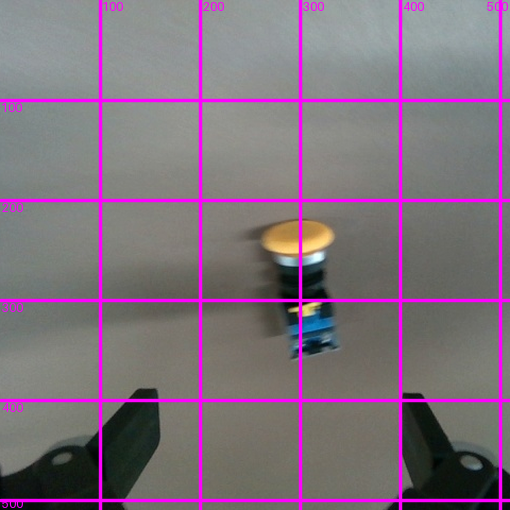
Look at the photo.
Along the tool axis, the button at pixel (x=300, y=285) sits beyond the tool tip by 7.5 cm.
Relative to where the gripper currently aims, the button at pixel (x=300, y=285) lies 0.7 cm to the right and 4.1 cm up.
